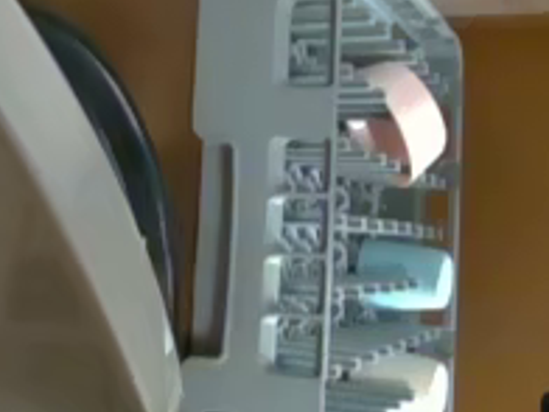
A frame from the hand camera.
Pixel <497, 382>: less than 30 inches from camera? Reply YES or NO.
NO

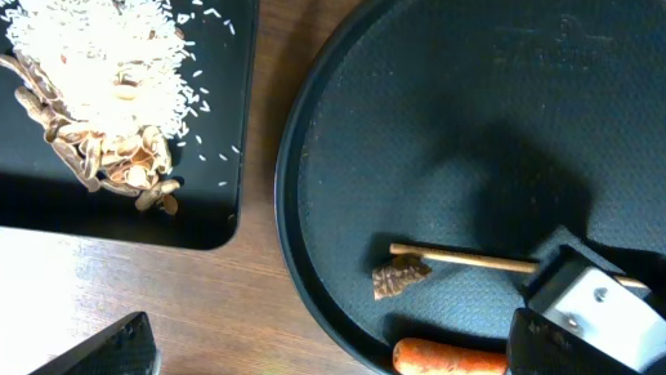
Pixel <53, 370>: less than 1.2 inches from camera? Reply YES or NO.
NO

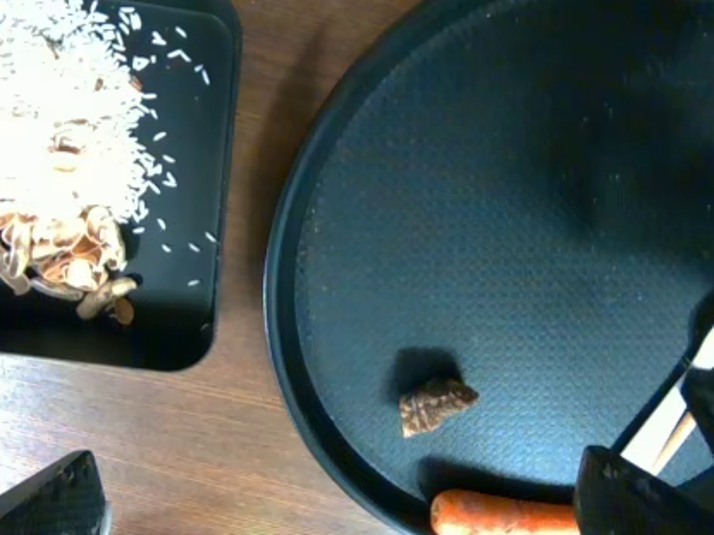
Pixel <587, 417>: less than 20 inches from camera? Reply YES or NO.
YES

